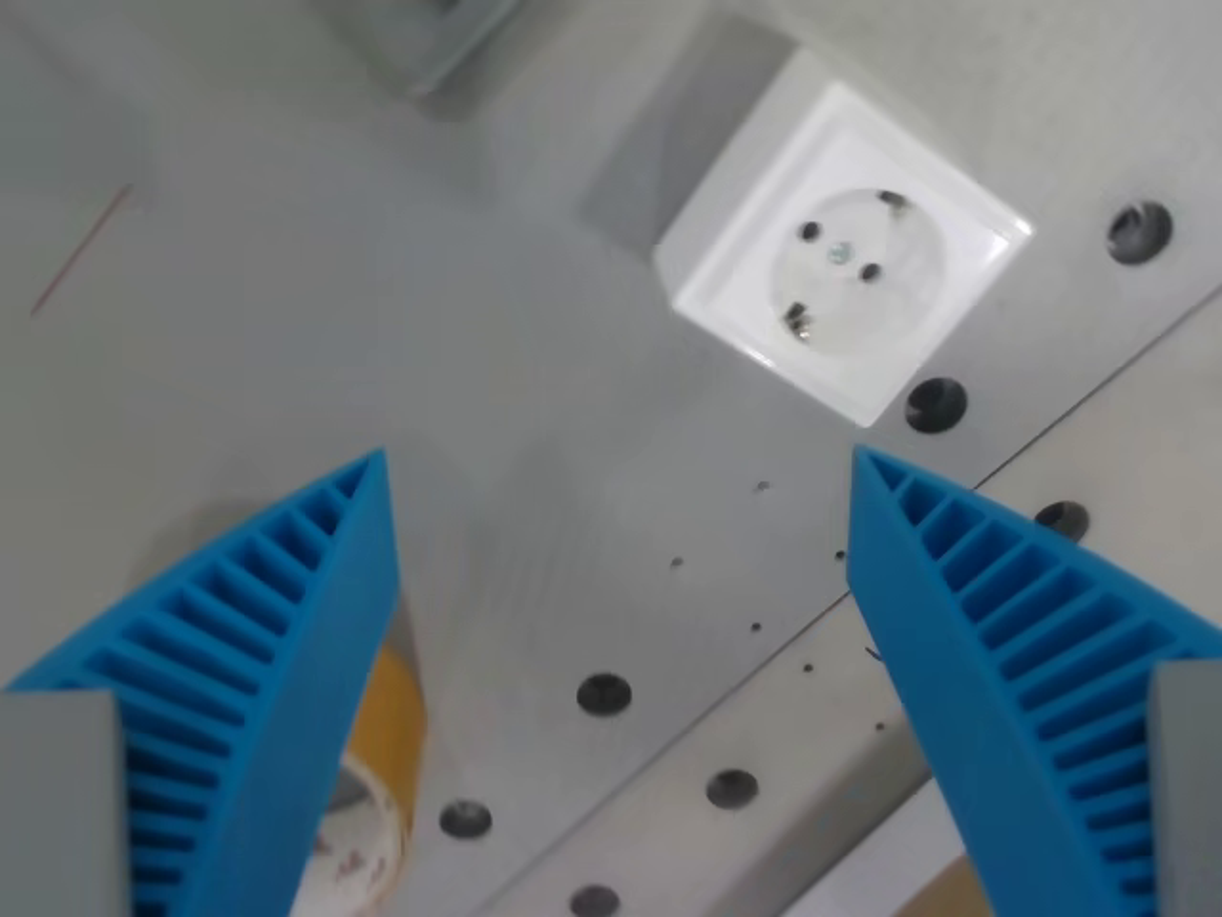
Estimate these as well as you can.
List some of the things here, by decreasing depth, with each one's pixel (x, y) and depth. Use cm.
yellow tape roll: [358, 858], 35.7 cm
gray metal object: [610, 516], 34.9 cm
white power socket: [827, 245], 28.0 cm
gray metal object: [797, 318], 27.8 cm

